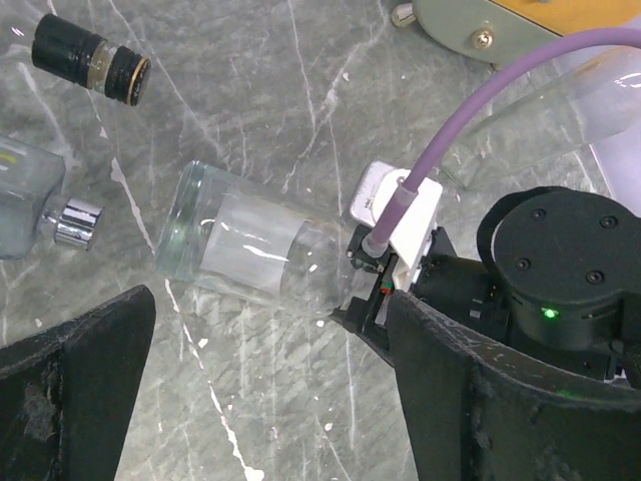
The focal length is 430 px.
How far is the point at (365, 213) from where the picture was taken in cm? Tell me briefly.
About 23.6 cm from the camera.
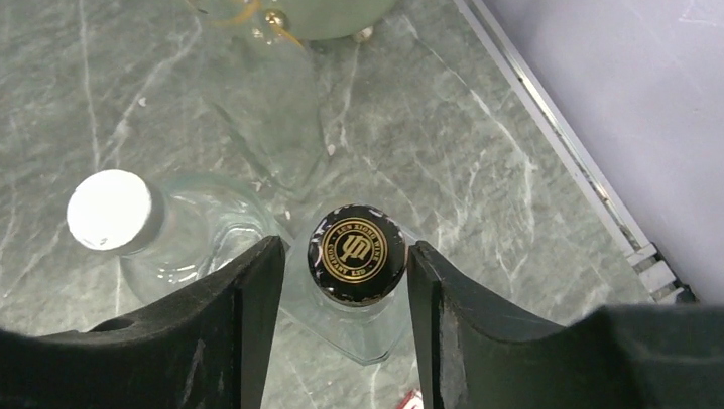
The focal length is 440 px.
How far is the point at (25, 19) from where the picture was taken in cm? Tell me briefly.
About 45.0 cm from the camera.
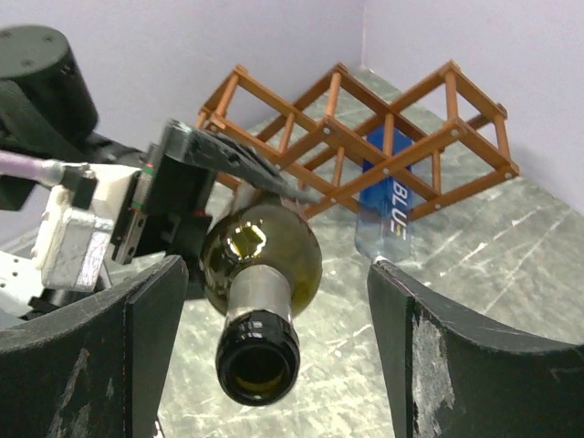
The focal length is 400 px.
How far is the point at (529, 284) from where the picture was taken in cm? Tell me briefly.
About 57.3 cm from the camera.
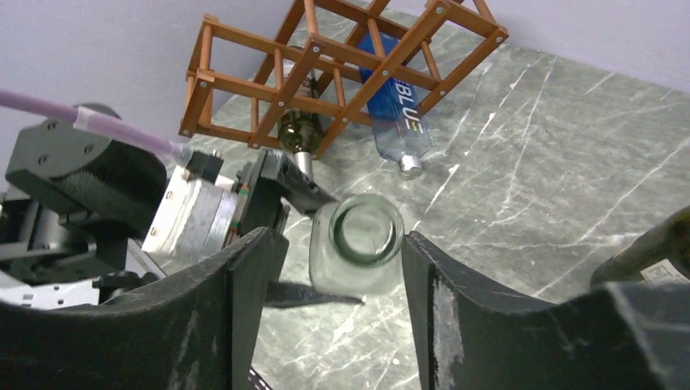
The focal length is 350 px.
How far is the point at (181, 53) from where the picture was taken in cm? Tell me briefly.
About 67.2 cm from the camera.
